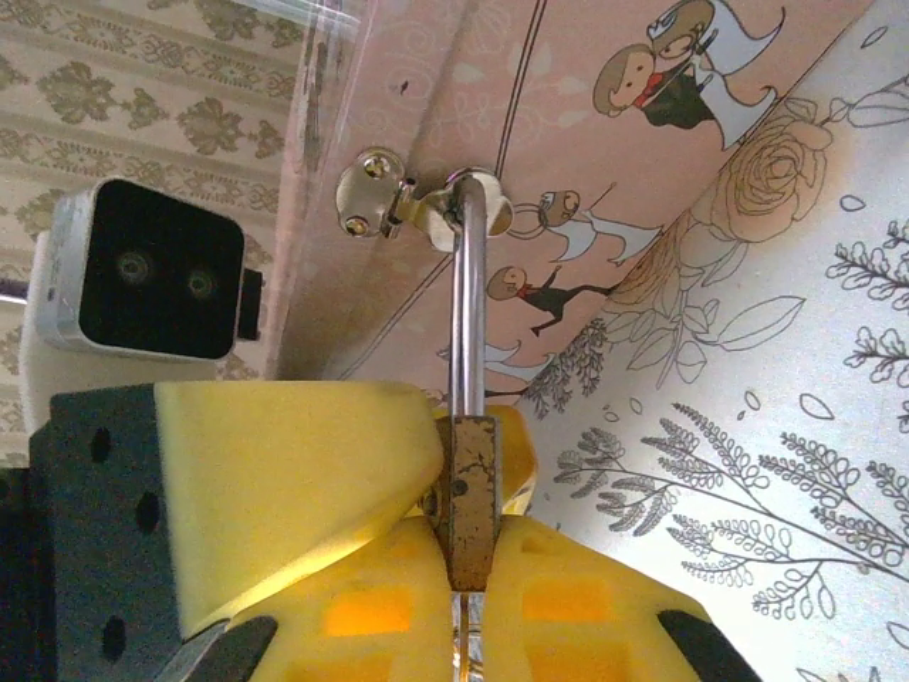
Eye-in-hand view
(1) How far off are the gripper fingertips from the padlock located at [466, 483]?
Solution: 2.0 centimetres
